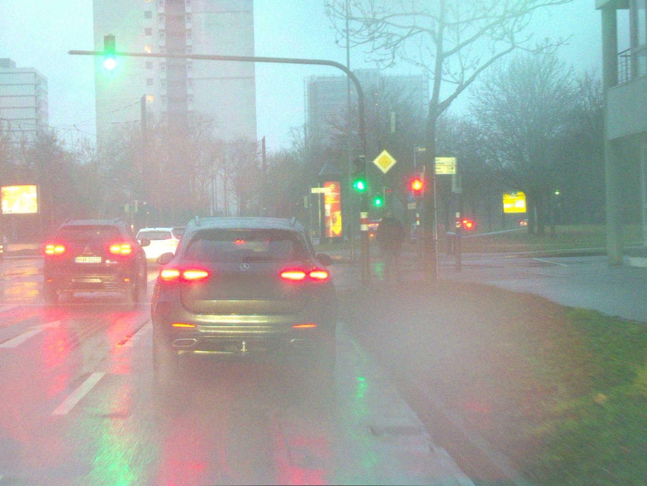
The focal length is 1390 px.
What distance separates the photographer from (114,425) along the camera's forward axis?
12827 mm

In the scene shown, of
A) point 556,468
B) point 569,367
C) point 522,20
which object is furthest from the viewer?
point 522,20

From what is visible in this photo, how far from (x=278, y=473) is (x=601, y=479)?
586 centimetres

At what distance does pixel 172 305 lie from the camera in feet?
42.7

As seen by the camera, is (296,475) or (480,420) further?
(296,475)

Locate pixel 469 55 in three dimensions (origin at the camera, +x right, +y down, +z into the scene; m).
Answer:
(2.35, -3.00, 22.37)

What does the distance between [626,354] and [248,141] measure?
3.96 meters

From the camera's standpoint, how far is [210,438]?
13.0 m

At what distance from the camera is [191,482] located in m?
13.0

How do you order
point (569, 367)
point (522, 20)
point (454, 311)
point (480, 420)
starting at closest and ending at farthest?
point (480, 420) < point (569, 367) < point (454, 311) < point (522, 20)

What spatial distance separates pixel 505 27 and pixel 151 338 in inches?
453

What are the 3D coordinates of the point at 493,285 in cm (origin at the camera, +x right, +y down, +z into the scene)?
(300, 73, 2436)

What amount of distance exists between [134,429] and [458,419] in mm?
3843

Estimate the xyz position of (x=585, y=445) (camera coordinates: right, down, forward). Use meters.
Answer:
(1.57, 1.21, 8.34)

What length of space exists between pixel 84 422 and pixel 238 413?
2.28m

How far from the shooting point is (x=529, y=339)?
47.9 feet

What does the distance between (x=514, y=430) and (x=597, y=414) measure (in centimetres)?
57

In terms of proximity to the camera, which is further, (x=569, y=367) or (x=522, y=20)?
(x=522, y=20)

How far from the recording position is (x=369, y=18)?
21.6 meters

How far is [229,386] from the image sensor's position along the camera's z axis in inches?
510

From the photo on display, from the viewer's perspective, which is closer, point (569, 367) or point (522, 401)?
point (522, 401)

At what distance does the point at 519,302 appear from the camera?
19.7 m

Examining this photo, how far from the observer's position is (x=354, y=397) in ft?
42.5
